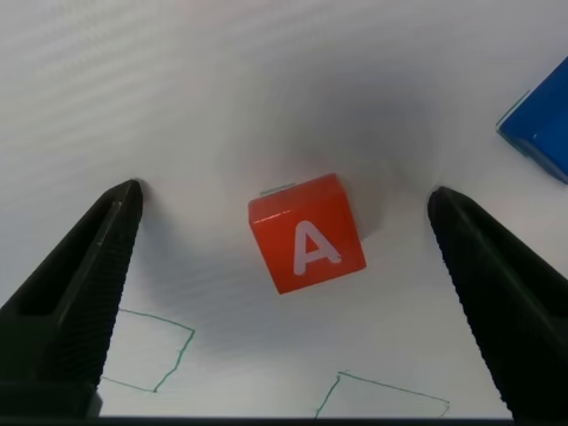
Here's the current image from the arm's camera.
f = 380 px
Does the block at (x=308, y=233) or the point at (x=436, y=244) sit farther from the camera?
=> point at (x=436, y=244)
Estimate how far from the lens the point at (x=291, y=257) is. (in cm)
=> 11.8
What distance separates the point at (x=13, y=310) from the camera, in cm?
=> 7.0
Checking: how far is the point at (x=11, y=71) from my camera right now, in cm?
=> 10.1
